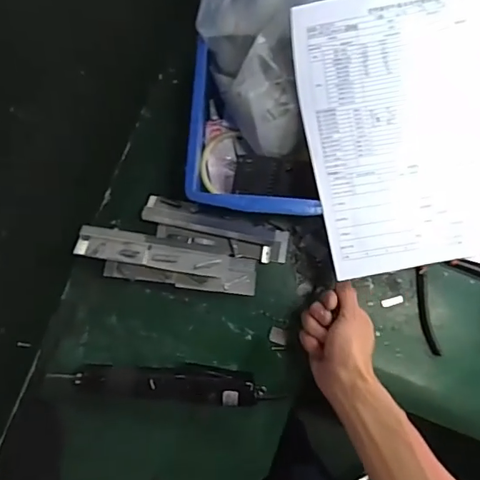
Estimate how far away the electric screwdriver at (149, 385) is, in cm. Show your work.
Edge pixels: (46, 379), (283, 396)
Real size across the view: about 27.8 cm
Size in pixels = sqrt((283 - 46)^2 + (396 - 379)^2) = 238 px
Focal length: about 490 px
Depth = focal length * real size / size in pixels = 490 * 27.8 / 238 = 57.2 cm
